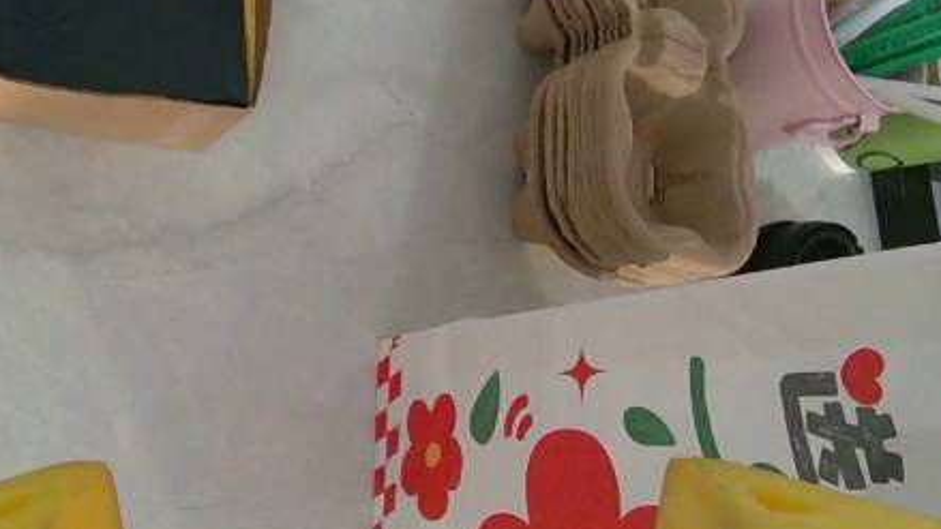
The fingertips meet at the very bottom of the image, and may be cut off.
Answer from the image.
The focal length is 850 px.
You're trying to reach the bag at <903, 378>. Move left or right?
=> right
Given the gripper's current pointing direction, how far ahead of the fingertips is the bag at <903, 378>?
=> 2.8 in
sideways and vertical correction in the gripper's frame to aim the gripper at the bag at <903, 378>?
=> right by 4.3 in, down by 1.6 in
